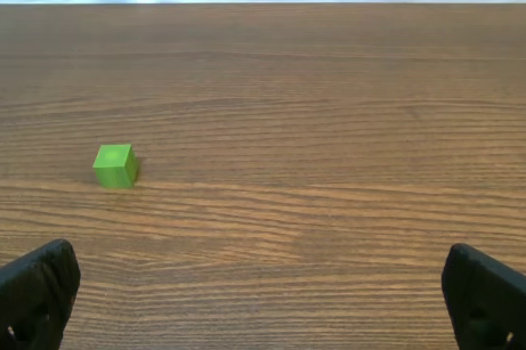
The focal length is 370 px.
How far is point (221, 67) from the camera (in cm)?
45.8
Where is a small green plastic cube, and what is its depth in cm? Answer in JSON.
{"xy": [116, 162], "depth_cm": 31.0}
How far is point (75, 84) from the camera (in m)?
0.436
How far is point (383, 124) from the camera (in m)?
0.375
